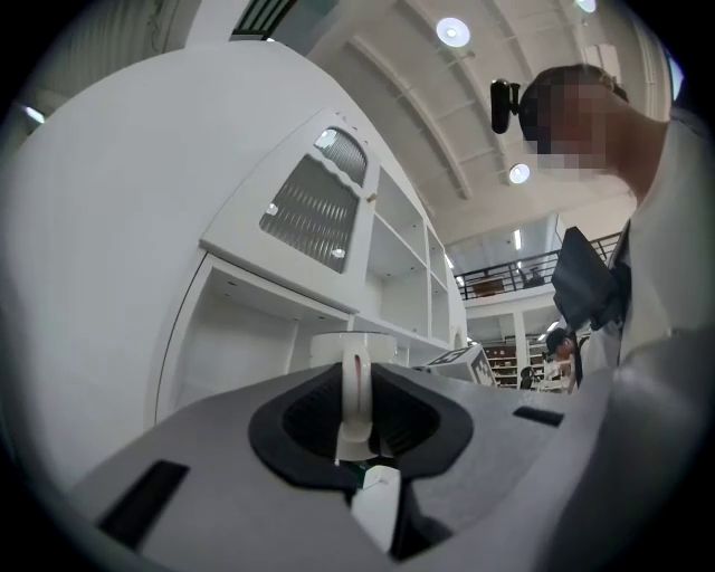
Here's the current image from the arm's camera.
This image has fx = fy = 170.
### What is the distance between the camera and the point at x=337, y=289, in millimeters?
Around 310 mm.

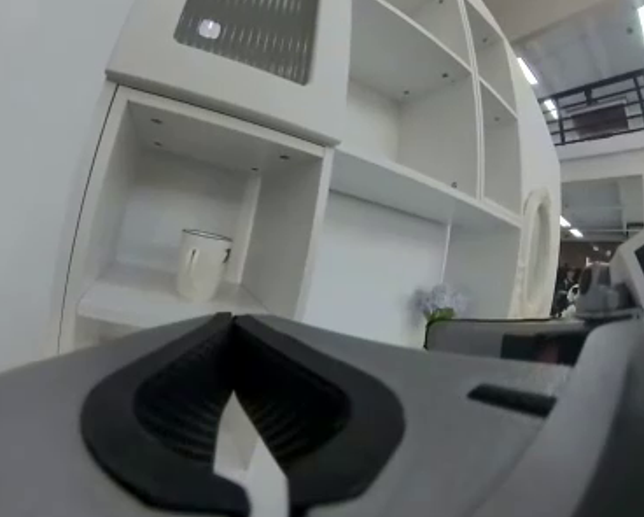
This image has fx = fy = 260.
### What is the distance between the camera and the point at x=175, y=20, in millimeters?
Around 182 mm.

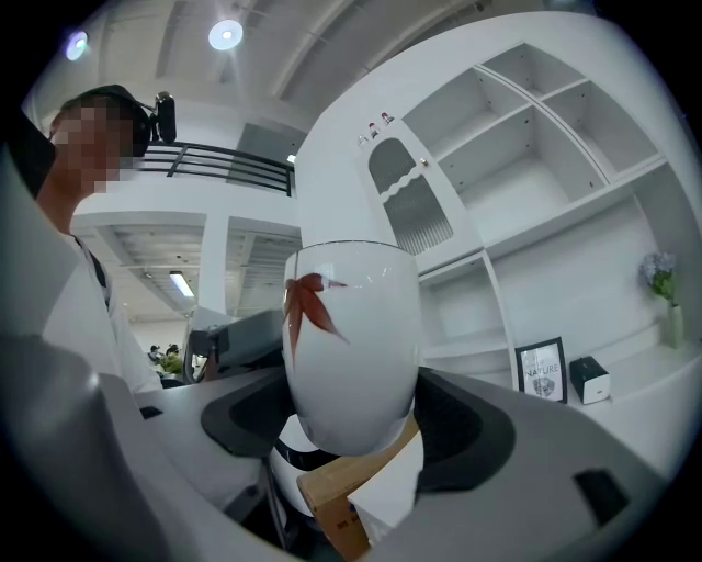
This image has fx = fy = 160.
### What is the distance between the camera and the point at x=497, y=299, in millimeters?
Around 330 mm.

